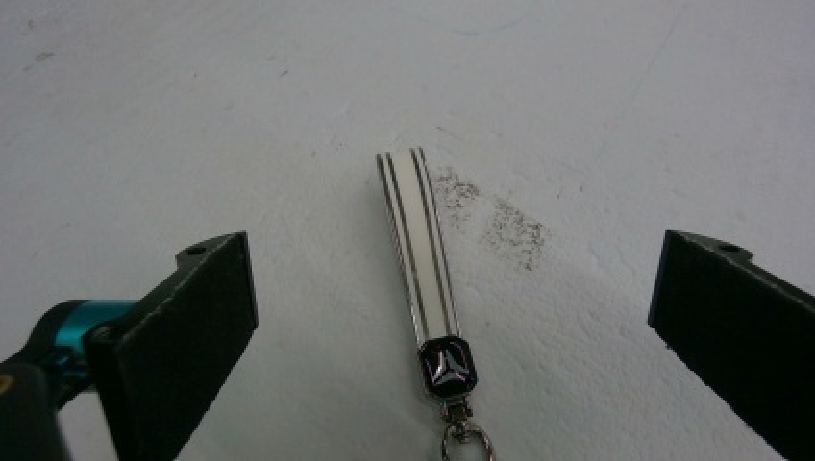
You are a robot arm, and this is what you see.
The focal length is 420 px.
The white strap length, in cm? 6.6
How far should the jaws open to grab the white strap, in cm? 1.5
Let me know the depth of the white strap. I need it in cm. 13.9
